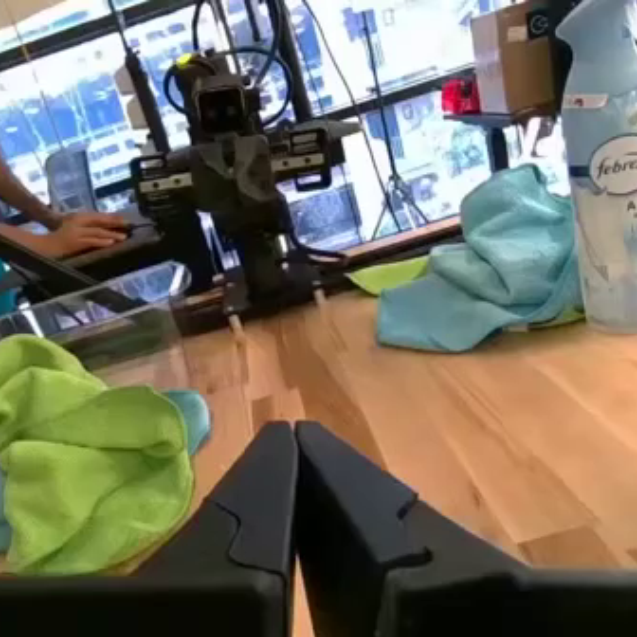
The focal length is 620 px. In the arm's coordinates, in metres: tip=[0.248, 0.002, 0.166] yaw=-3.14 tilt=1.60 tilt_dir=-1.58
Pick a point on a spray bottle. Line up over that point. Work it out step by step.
Spray bottle: at (618, 171)
Going straight down, the gripper lands: below the picture
Offset right in the picture ≈ 0.247 m
Offset up in the picture ≈ 0.340 m
Picture right, in the arm's axes = (cos(yaw), sin(yaw)) = (cos(-3.14), sin(-3.14)) = (-1.000, -0.002)
Picture up, in the arm's axes = (-sin(yaw), cos(yaw)) = (0.002, -1.000)
Move = offset right × picture right + offset up × picture up = 0.247 × (-1.000, -0.002) + 0.340 × (0.002, -1.000) = (-0.246, -0.340) m
Goal = tip + move = (0.248, 0.002) + (-0.246, -0.340) = (0.002, -0.338) m
Length of the move = √((-0.246)² + (-0.340)²) = 0.420 m
Lined up before moving (within 0.02 m)? 0.420 ≥ 0.02, so no
